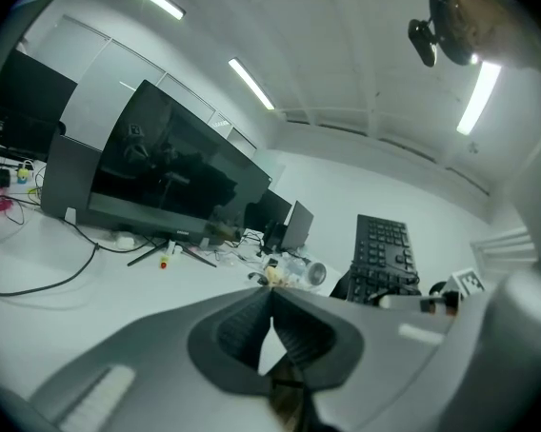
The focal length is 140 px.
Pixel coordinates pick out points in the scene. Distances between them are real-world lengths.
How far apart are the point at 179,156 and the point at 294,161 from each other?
3257mm

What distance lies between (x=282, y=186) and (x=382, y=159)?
2256mm

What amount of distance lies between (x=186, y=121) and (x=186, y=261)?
1.591ft

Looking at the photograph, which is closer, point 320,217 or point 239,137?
point 320,217

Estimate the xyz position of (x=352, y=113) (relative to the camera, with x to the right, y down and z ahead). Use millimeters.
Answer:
(1810, -2247, 2509)

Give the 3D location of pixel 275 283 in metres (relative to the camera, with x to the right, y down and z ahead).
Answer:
(0.024, 0.300, 0.604)

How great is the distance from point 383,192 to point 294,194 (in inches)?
69.89

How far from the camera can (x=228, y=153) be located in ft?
1.568

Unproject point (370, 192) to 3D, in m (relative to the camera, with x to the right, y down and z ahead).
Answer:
(1.899, -0.448, 2.414)

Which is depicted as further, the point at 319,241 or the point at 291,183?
the point at 291,183

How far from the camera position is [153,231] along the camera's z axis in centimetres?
47.5

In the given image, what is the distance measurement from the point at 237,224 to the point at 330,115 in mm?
3708

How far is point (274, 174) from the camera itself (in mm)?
3320

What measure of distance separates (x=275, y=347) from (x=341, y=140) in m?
3.761

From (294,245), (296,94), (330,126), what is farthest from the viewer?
(330,126)

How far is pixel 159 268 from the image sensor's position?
14.66 inches

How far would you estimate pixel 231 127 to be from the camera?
114.22 inches

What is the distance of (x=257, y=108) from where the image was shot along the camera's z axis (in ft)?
10.213

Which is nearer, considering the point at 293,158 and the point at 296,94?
the point at 296,94

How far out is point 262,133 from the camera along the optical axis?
11.568ft

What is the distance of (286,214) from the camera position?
58.70 inches

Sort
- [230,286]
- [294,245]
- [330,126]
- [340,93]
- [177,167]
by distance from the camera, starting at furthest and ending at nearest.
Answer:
1. [330,126]
2. [340,93]
3. [294,245]
4. [230,286]
5. [177,167]

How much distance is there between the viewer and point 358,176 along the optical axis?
8.461ft
